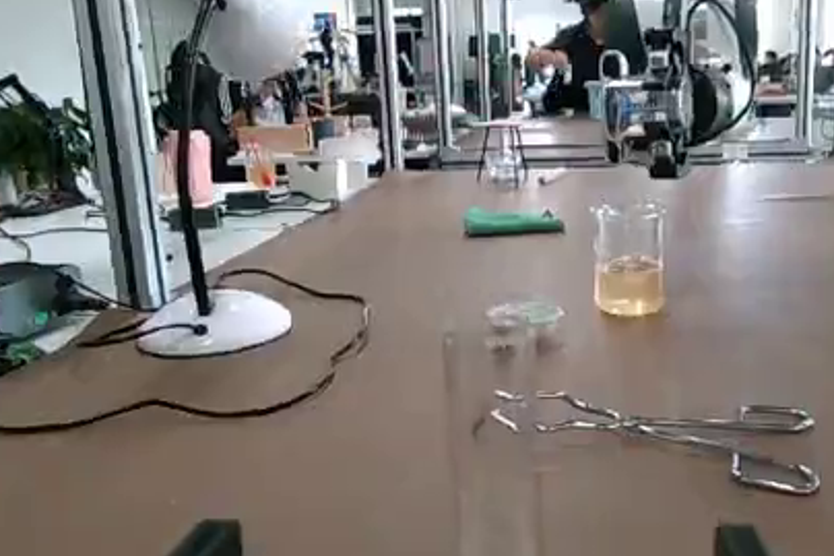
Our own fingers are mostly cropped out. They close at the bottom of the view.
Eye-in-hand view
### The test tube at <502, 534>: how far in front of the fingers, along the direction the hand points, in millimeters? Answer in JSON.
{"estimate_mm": 232}

